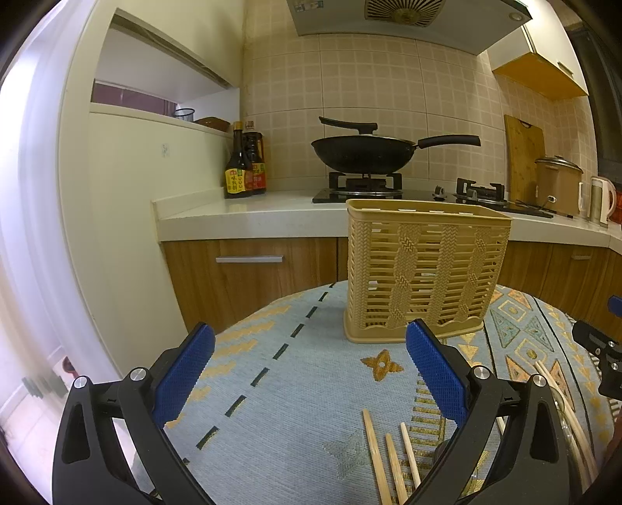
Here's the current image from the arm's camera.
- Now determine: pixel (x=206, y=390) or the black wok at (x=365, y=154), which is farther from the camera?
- Looks like the black wok at (x=365, y=154).
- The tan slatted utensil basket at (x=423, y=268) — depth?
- I'd estimate 21.3 cm.
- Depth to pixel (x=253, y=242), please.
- I'd estimate 45.4 cm.
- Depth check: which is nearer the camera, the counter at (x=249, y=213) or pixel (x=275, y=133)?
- That's the counter at (x=249, y=213).
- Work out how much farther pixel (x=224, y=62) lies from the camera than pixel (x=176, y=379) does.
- Estimated 59.0 cm.
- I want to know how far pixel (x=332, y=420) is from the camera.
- Close to 16.1 cm.
